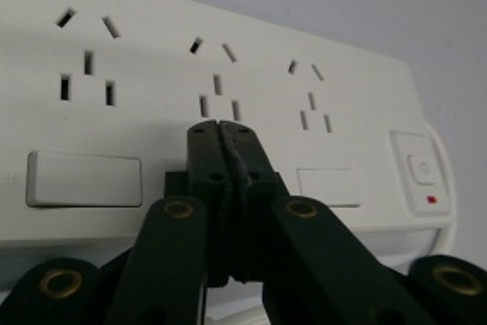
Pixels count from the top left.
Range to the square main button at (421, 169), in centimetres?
16.5 centimetres.

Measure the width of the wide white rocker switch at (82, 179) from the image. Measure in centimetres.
1.4 centimetres.

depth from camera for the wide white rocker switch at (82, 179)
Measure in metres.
0.098 metres.

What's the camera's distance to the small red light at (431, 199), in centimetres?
16.1 centimetres.

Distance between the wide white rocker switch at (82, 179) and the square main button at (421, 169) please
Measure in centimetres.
14.7 centimetres.

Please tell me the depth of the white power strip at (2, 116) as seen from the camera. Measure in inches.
3.7 inches.

